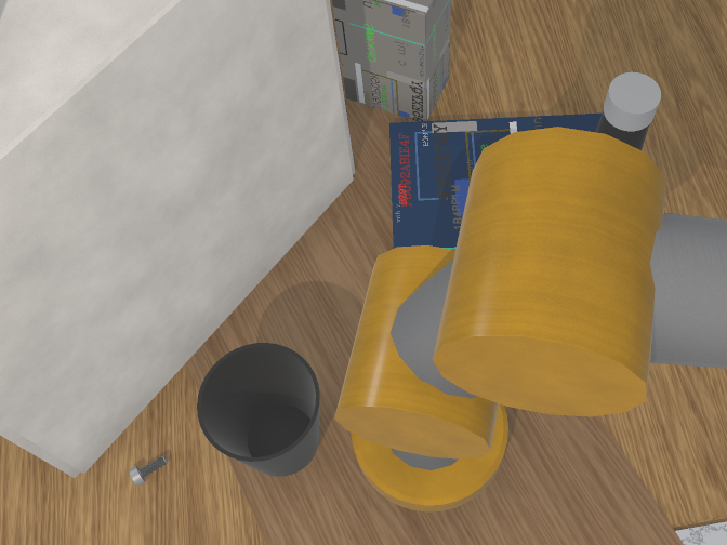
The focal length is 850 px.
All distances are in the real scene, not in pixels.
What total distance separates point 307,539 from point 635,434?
0.28m

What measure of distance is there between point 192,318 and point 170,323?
2.8 cm

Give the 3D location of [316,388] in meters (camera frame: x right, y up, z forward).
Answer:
(-0.034, -0.085, 0.621)

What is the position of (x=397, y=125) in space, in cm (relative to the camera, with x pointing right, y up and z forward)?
(3.4, 14.4, 83.0)

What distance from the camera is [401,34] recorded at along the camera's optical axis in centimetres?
74.3

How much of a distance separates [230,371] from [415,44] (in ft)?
1.08

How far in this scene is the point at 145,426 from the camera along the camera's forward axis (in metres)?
0.73

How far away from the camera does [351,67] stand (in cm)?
81.8

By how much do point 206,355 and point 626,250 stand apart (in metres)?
0.48

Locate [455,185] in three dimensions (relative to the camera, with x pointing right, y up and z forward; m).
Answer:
(0.087, 0.082, 0.796)

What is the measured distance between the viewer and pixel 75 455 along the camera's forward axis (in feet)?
2.26

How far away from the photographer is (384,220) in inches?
31.64

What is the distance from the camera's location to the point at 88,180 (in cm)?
51.3

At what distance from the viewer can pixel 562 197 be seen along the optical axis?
36.6cm

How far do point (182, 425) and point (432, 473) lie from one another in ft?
0.73

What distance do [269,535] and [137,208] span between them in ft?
0.95

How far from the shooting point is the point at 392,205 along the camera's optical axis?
2.594 ft

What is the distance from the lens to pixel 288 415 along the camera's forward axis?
2.370 feet
